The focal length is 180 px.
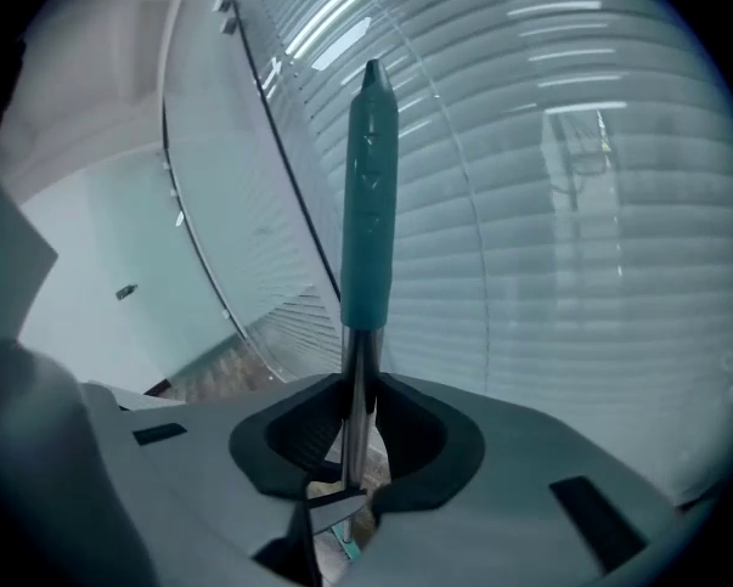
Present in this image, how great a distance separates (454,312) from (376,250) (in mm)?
123

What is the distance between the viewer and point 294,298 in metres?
0.352

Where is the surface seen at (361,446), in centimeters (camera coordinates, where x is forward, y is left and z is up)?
(10.1, 0.3, -10.0)

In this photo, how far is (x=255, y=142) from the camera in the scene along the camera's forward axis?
185 mm

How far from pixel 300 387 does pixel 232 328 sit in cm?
213.5

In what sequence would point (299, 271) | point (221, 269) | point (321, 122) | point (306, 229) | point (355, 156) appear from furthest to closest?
point (221, 269) > point (299, 271) > point (306, 229) > point (321, 122) > point (355, 156)

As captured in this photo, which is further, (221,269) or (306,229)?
(221,269)

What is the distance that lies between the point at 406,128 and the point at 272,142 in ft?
0.524

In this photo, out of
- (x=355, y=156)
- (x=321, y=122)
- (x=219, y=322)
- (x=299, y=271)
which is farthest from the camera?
(x=219, y=322)

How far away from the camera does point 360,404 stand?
94 mm

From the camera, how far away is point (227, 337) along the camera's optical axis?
1.640 m

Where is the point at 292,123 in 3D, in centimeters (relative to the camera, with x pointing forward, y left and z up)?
(14.6, 8.1, 18.5)

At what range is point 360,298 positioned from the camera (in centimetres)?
8.1

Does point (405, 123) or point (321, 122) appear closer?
point (405, 123)

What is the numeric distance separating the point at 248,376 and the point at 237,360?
296mm

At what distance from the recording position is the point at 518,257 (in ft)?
0.357

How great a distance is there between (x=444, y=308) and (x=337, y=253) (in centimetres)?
12.9

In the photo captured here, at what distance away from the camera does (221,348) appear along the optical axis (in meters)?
1.509

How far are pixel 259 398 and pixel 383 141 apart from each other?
12.2cm

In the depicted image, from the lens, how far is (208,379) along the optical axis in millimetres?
1180

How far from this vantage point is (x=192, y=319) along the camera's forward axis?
1389 millimetres

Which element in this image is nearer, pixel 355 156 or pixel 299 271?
pixel 355 156

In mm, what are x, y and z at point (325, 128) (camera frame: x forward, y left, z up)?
(134, 39, 156)
